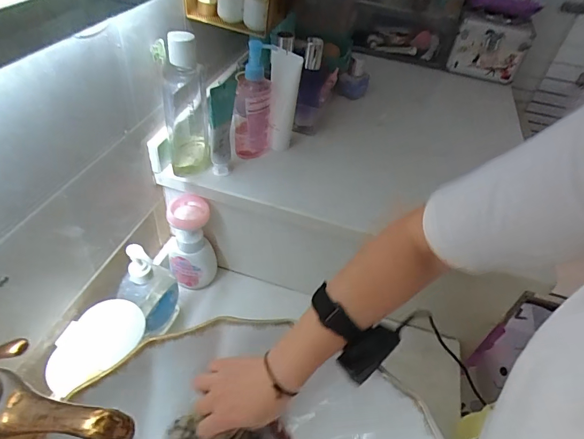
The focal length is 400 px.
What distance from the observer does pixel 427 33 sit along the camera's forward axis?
1.079 metres

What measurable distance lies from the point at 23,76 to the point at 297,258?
16.98 inches

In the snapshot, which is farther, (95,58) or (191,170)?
(191,170)

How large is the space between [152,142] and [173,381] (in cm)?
32.9

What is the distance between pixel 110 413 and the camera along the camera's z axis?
0.327 meters

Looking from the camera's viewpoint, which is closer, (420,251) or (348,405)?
(420,251)

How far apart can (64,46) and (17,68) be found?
49 millimetres

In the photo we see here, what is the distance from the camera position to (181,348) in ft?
1.550

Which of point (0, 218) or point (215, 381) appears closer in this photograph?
point (0, 218)

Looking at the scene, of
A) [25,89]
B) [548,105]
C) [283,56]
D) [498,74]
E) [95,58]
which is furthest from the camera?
[548,105]

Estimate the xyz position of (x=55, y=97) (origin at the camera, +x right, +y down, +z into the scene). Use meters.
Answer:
(-0.239, -0.123, 0.402)

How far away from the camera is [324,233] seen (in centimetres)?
58.7

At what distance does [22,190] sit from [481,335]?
2.238ft

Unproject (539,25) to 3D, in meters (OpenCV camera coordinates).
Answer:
(0.660, -0.515, 1.057)

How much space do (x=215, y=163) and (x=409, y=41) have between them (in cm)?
76.2

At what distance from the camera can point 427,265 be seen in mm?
387

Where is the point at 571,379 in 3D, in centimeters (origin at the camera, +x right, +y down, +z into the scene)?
(15.8, 9.1, 22.4)

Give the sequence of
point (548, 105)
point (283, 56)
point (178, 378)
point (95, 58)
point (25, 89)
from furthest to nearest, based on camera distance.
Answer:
point (548, 105), point (283, 56), point (178, 378), point (95, 58), point (25, 89)

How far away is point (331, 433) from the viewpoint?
1.591 feet

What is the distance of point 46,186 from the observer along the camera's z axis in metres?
0.415

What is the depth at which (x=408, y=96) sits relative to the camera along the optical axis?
0.958 m

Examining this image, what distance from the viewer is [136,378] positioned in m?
0.451

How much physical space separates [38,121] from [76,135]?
0.052m
